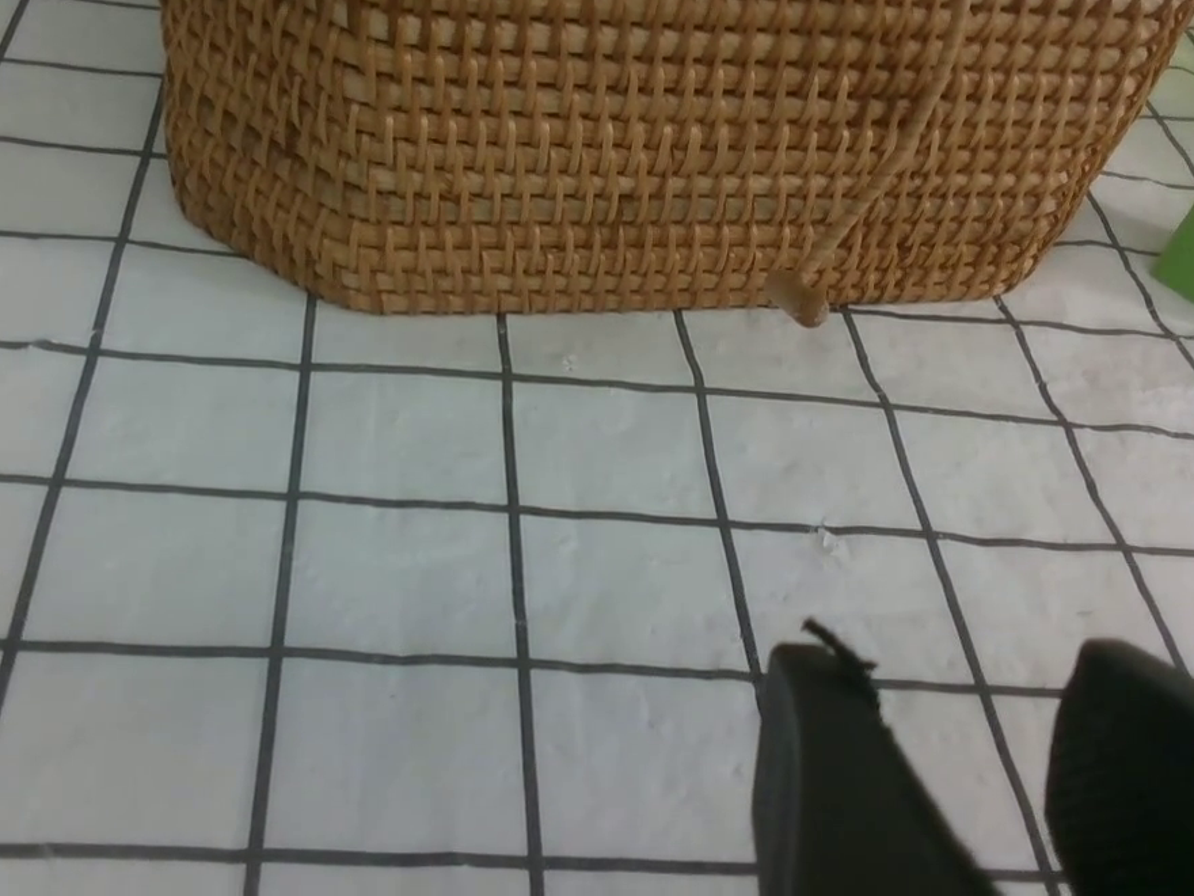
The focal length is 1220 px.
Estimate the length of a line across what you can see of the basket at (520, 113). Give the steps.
Physical size ≈ 24.6 cm
Edges: (166, 121), (1130, 121)
Size in pixels = 1130 − 166 = 964 px
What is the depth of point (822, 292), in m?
0.331
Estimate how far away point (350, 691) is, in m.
0.236
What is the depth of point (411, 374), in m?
0.299
